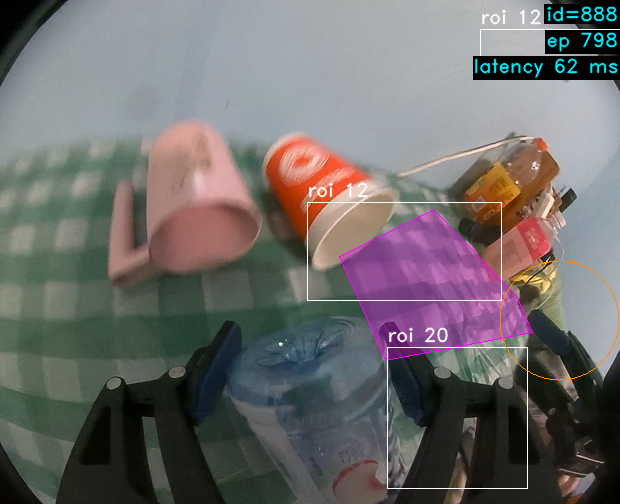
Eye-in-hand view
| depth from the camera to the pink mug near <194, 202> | 10.3 centimetres |
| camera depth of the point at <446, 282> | 28.2 centimetres |
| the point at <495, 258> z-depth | 34.6 centimetres |
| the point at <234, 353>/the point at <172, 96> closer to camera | the point at <234, 353> |
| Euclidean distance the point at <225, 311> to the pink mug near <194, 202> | 8.1 centimetres |
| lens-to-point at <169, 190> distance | 10.7 centimetres |
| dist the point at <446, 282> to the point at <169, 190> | 32.1 centimetres |
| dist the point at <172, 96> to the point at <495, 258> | 54.4 centimetres |
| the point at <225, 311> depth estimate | 15.4 centimetres |
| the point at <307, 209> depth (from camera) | 16.9 centimetres |
